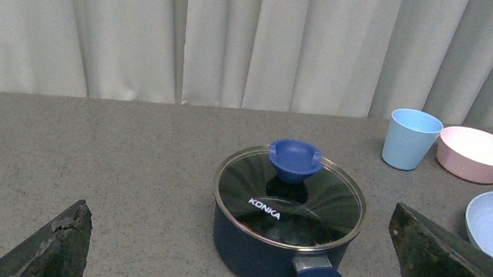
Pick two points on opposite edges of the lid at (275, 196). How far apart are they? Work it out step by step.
Physical span ≈ 16.0 cm
Opposite edges: (215, 184), (364, 215)
Span in the image = √((364 - 215)² + (215 - 184)²) = 152 px
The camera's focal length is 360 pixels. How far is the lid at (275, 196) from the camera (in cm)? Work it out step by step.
Depth = focal length · physical span / span in the image = 360 · 16.0 / 152 = 37.9 cm
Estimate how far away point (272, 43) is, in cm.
65.1
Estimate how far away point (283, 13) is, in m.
0.618
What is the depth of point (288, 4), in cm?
60.9
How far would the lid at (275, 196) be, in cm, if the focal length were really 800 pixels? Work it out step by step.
Depth = focal length · physical span / span in the image = 800 · 16.0 / 152 = 84.2 cm
